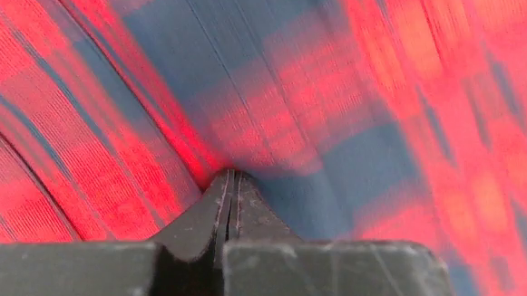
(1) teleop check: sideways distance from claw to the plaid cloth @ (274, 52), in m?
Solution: Estimate: 0.015 meters right.
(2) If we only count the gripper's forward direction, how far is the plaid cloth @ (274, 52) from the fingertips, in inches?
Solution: About 0.9 inches.
